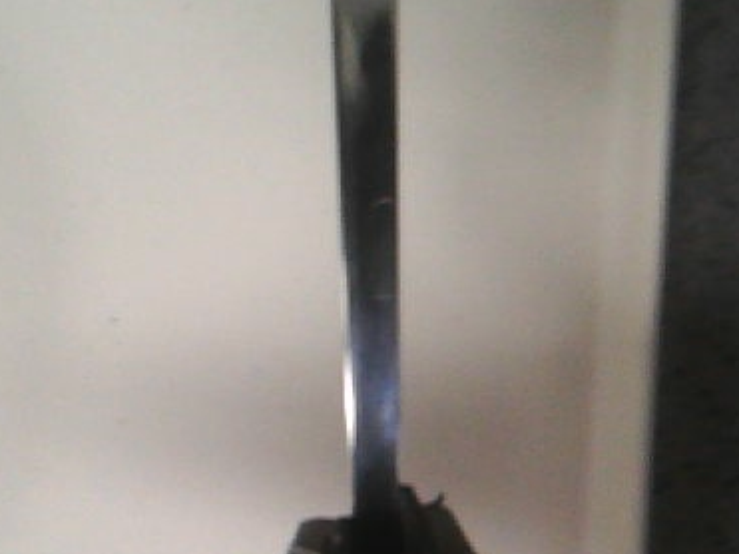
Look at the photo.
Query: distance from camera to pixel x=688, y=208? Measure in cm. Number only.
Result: 18.9
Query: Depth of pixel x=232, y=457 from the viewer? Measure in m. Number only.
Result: 0.193
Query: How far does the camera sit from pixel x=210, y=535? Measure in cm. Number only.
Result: 19.3
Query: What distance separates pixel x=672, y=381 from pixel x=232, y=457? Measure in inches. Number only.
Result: 3.4
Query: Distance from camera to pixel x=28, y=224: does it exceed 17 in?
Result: no
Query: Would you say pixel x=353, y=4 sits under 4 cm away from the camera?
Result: no
